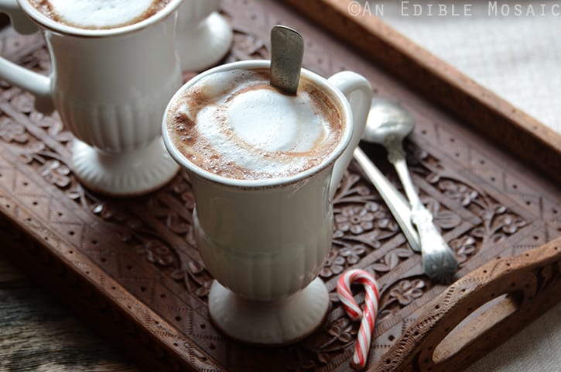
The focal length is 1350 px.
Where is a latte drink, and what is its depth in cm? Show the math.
Pixel: (254, 126)
Edge pixels: (167, 120), (342, 129)
Size in the image = √((342 − 167)² + (129 − 120)²) = 175 px
Actual size ≈ 8.0 cm
Depth = focal length × actual size ÷ size in the image = 1350 × 8.0 ÷ 175 = 61.7 cm
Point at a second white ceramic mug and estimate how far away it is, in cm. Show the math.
Pixel: (274, 228)
Edge pixels: (241, 339), (316, 74)
Size in the image = √((316 − 241)² + (339 − 74)²) = 275 px
Actual size ≈ 12.7 cm
Depth = focal length × actual size ÷ size in the image = 1350 × 12.7 ÷ 275 = 62.3 cm
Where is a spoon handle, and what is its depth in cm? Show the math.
Pixel: (427, 232)
Edge pixels: (398, 156), (446, 280)
Size in the image = √((446 − 398)² + (280 − 156)²) = 133 px
Actual size ≈ 6.8 cm
Depth = focal length × actual size ÷ size in the image = 1350 × 6.8 ÷ 133 = 69.0 cm
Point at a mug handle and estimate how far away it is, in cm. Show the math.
Pixel: (360, 115)
Edge pixels: (332, 198), (357, 74)
Size in the image = √((357 − 332)² + (198 − 74)²) = 126 px
Actual size ≈ 5.9 cm
Depth = focal length × actual size ÷ size in the image = 1350 × 5.9 ÷ 126 = 63.2 cm
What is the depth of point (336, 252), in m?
0.707
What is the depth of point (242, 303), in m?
0.671
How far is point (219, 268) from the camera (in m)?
0.638
